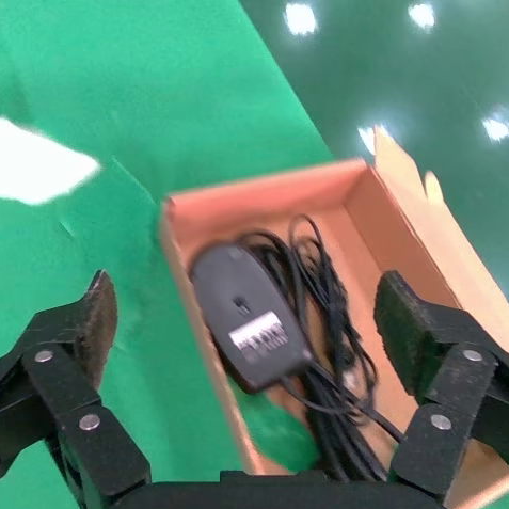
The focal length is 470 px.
Edge to edge, how wide is the mouse at column 250, row 317?
[a] 3.1 centimeters
[b] 22.2 centimeters
[c] 6.0 centimeters
[d] 11.5 centimeters
Answer:
c
Next: overall length of the mouse at column 250, row 317.
[a] 21.3 centimeters
[b] 10.6 centimeters
[c] 15.0 centimeters
Answer:
b
